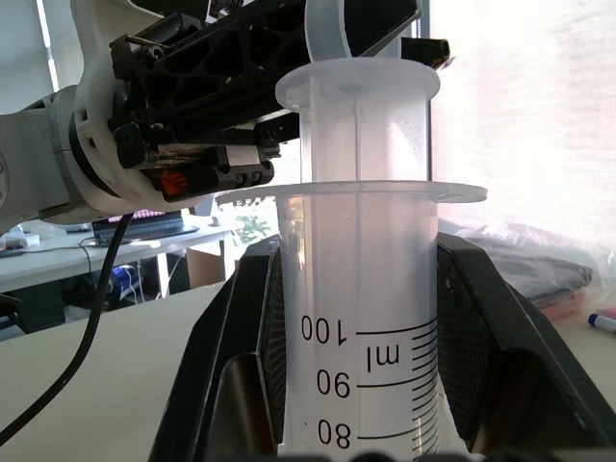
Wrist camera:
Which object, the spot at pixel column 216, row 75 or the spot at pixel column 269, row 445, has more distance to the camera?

the spot at pixel column 216, row 75

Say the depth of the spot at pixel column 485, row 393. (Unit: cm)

6.3 centimeters

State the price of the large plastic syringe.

Can't tell from the photo.

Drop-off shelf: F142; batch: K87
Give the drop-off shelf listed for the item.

The drop-off shelf listed is F142.

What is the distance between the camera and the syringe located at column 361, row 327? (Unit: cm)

7.7 centimeters

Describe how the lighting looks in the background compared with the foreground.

The background is brightly lit and washed out in places, while the black gripper parts in the foreground look dark.

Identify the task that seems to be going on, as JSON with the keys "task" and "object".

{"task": "gripping or handling an object with a robot gripper", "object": "large plastic syringe"}

